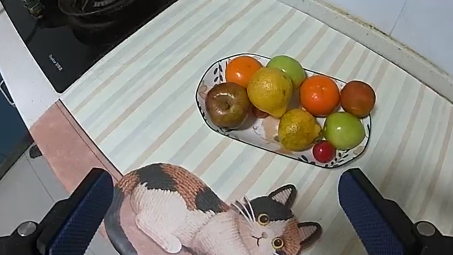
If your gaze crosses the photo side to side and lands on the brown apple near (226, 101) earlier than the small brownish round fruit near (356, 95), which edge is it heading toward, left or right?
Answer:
Right.
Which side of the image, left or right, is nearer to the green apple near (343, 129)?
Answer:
Right.
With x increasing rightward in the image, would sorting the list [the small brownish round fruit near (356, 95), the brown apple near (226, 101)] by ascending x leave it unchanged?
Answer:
No.
